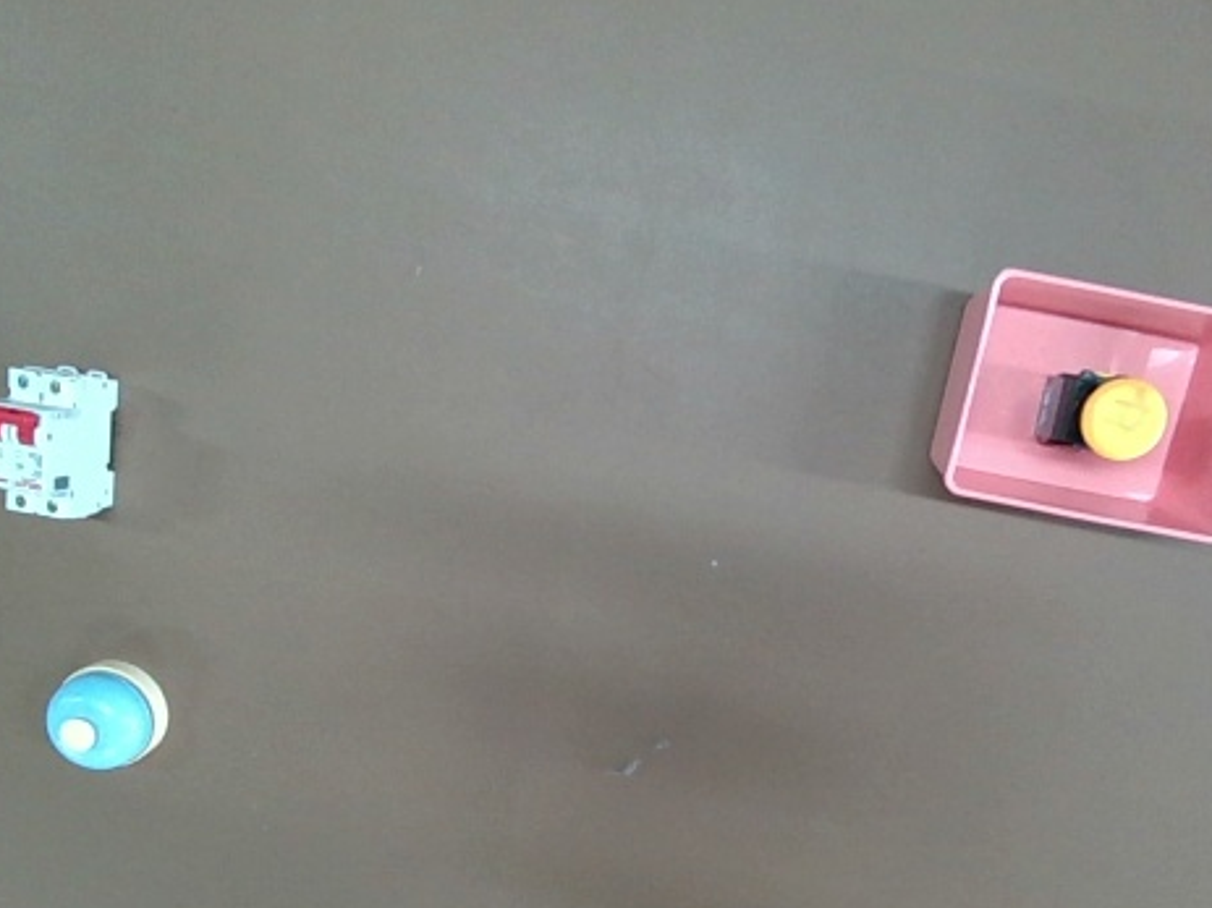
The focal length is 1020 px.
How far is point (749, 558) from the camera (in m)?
0.580
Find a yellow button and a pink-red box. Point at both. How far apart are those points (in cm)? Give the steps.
Yellow button: pixel (1124, 412), depth: about 47.7 cm
Pink-red box: pixel (1037, 325), depth: about 54.6 cm
Difference in the image plane: about 6.0 cm
Depth difference = 54.6 - 47.7 = 6.9 cm
Straight-line distance = sqrt(difference in the image plane^2 + depth difference^2) = sqrt(6.0^2 + 6.9^2) = 9.1 cm
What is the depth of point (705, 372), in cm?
55.9
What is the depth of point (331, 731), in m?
0.615
